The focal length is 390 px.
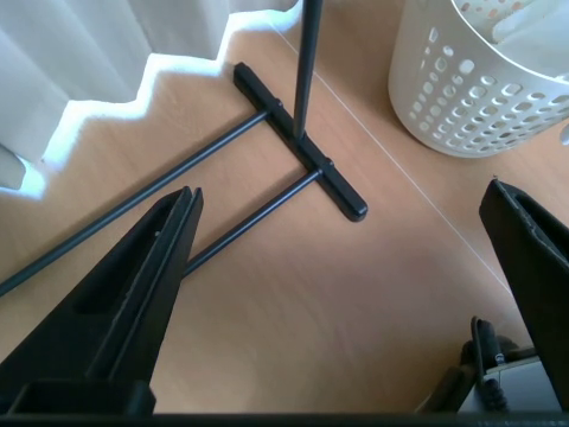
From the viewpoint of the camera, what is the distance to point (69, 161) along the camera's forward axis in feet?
2.561

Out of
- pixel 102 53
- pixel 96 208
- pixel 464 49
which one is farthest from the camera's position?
pixel 96 208

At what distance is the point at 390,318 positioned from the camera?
0.705 metres

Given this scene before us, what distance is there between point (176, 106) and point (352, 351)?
23.43 inches

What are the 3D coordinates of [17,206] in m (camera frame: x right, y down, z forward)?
(-0.494, -0.012, 0.755)

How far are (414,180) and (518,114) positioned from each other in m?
0.244

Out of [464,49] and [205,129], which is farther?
[205,129]

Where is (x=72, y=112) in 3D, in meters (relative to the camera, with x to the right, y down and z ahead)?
(-0.421, -0.203, 0.807)

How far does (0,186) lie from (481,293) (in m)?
0.890

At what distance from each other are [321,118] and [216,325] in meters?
0.461

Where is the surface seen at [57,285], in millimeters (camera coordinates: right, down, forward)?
(-401, 127, 716)

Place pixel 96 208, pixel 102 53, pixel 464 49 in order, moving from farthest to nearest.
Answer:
pixel 96 208 → pixel 102 53 → pixel 464 49

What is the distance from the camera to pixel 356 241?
746mm

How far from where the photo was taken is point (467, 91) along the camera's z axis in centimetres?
57.2

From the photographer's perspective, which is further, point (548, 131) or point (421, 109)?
point (548, 131)

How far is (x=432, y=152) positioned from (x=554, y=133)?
0.950 feet

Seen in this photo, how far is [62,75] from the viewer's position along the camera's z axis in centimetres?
66.9

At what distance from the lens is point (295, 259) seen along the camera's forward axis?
735mm

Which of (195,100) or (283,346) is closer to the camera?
(283,346)

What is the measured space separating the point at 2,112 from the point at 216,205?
0.356m

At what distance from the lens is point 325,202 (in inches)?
30.13

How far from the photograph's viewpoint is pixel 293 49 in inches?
33.92

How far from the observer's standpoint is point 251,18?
86.9 cm
